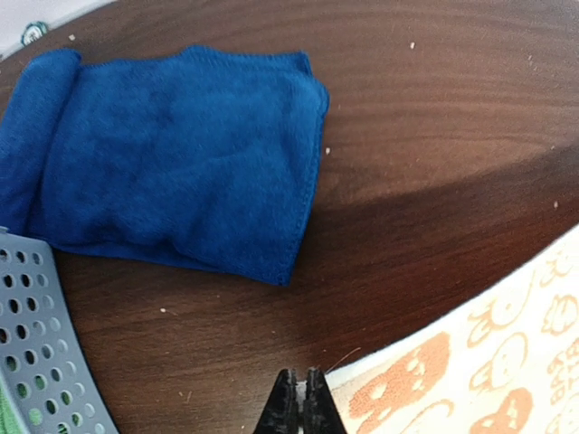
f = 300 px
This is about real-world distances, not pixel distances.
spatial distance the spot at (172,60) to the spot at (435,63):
19.8cm
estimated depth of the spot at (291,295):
17.6cm
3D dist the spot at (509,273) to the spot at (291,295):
15.7cm
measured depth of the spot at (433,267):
18.1cm
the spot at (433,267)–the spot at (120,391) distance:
22.6cm
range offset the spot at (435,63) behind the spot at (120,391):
3.9cm
